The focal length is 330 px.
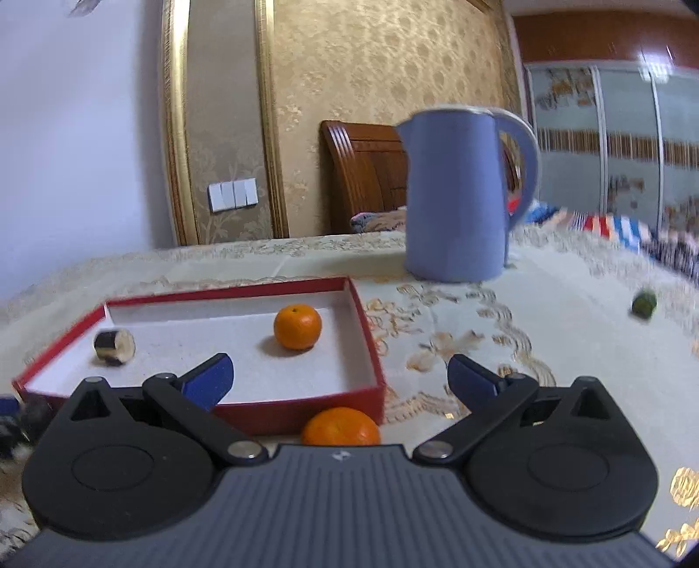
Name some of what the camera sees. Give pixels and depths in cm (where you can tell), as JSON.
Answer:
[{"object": "small green fruit", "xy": [645, 304]}, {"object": "orange", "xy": [297, 327], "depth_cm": 27.0}, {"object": "blue kettle", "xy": [457, 192], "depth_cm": 38.2}]

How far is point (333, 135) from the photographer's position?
122.4 cm

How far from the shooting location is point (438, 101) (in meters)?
1.688

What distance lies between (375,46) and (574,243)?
138.3 cm

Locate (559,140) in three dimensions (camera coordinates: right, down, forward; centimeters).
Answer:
(225.5, -141.4, 258.4)

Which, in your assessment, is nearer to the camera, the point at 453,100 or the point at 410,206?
the point at 410,206

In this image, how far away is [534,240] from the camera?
1.839 ft

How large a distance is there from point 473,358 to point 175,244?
1.008 meters

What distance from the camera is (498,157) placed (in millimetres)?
376

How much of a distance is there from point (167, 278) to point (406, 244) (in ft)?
1.319

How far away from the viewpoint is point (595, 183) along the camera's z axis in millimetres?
2399

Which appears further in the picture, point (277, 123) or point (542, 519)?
point (277, 123)

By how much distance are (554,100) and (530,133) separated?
3.299 meters

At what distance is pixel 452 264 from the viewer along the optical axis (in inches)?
15.84

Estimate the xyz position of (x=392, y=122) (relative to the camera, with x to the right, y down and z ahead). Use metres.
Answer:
(0.258, -0.781, 1.493)

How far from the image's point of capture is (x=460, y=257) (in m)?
0.398

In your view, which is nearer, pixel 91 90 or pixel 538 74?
pixel 91 90

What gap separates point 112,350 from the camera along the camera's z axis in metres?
0.249
